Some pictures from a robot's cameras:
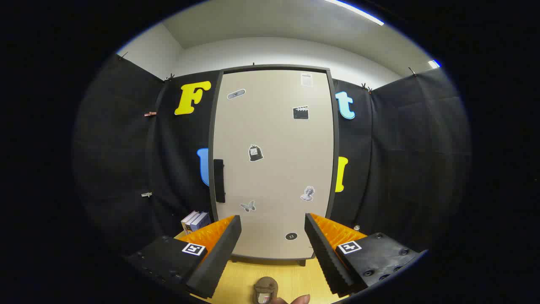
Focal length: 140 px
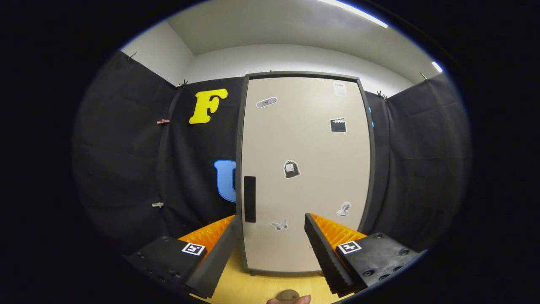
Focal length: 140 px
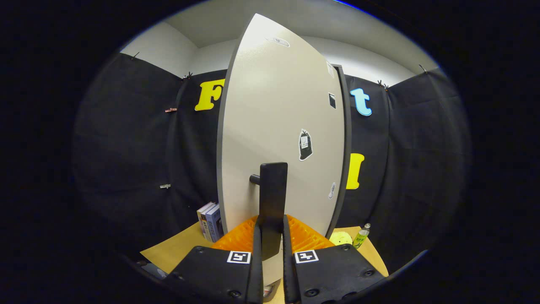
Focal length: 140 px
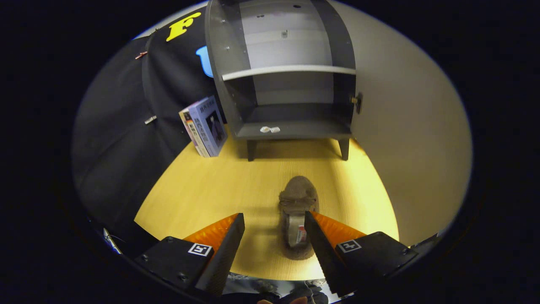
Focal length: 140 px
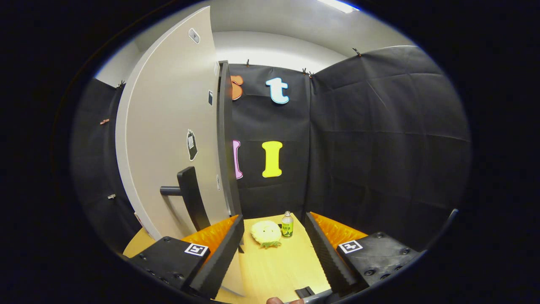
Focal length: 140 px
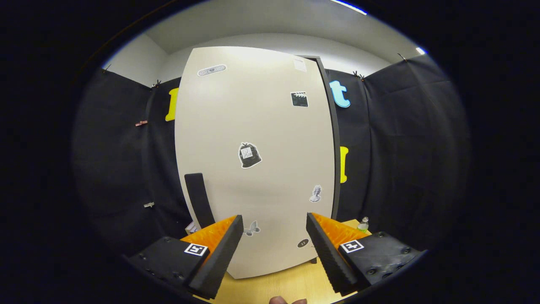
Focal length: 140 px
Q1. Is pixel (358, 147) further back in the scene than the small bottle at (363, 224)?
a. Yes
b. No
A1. a. Yes

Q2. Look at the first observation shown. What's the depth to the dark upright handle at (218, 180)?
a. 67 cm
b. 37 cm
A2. b. 37 cm

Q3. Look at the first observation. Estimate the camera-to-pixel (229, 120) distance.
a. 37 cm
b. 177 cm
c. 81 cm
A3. a. 37 cm

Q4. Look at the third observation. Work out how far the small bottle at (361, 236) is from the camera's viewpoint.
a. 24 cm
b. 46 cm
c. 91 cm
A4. b. 46 cm

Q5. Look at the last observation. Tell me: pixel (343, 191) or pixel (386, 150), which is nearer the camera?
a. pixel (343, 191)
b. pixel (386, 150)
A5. b. pixel (386, 150)

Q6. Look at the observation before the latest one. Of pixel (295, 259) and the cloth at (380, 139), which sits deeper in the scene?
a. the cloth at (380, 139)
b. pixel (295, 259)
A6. a. the cloth at (380, 139)

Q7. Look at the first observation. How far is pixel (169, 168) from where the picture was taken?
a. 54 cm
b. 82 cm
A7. b. 82 cm

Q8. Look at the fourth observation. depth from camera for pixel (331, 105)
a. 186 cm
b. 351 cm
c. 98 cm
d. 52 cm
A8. d. 52 cm

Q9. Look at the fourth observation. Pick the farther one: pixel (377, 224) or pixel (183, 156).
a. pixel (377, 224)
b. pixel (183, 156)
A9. b. pixel (183, 156)

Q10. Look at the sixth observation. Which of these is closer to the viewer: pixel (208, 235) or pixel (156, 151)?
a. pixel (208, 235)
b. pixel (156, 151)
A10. a. pixel (208, 235)

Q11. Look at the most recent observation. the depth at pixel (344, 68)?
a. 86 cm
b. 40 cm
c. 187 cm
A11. a. 86 cm

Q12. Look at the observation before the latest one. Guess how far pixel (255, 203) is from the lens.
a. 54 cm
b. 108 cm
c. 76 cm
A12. b. 108 cm

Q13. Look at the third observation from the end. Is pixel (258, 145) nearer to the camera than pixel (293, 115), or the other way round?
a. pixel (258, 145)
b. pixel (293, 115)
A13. b. pixel (293, 115)

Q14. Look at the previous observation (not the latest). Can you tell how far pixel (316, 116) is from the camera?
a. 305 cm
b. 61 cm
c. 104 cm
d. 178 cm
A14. c. 104 cm

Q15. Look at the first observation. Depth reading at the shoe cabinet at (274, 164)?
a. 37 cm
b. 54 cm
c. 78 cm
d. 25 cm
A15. a. 37 cm

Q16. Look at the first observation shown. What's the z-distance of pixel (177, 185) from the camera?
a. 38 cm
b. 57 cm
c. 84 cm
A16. c. 84 cm

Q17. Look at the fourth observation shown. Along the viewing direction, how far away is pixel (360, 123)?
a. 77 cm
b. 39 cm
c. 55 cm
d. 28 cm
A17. d. 28 cm

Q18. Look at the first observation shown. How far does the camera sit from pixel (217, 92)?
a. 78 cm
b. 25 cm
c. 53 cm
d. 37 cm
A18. d. 37 cm

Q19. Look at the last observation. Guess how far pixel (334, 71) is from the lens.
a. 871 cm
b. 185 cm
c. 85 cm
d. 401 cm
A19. c. 85 cm

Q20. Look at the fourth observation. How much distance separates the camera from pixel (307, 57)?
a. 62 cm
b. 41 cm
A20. b. 41 cm

